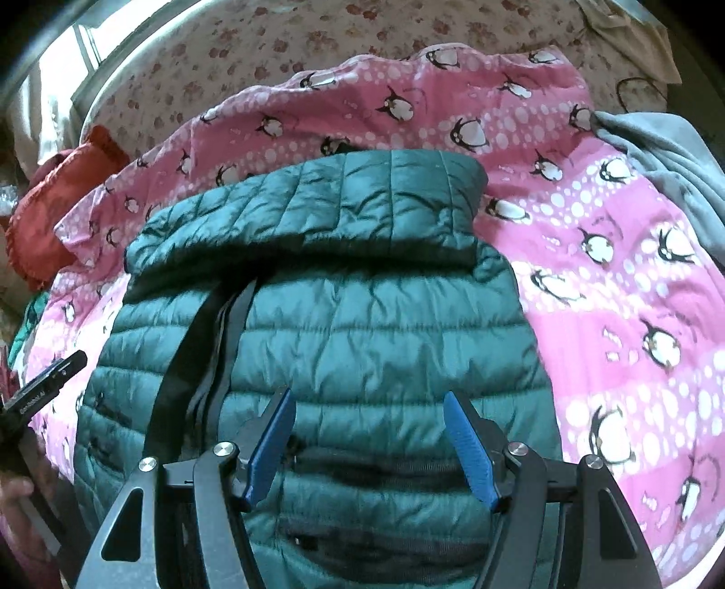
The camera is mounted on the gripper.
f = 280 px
real distance the point at (459, 539) to the point at (519, 208) (metres) ... 0.341
3D distance between the black zipper strip at (200, 345) and the point at (287, 270) (metres) ... 0.094
the black zipper strip at (200, 345) distance from viewpoint (metres) ... 0.185
the point at (287, 270) camera range (metres) ... 0.226
the point at (171, 455) distance to camera (metres) ... 0.145
distance from camera to the point at (338, 366) (metres) ... 0.161
nearest to cam (the point at (459, 539)|the point at (519, 208)) ... point at (459, 539)
farther item, the point at (473, 434) vs the point at (180, 304) ... point at (180, 304)
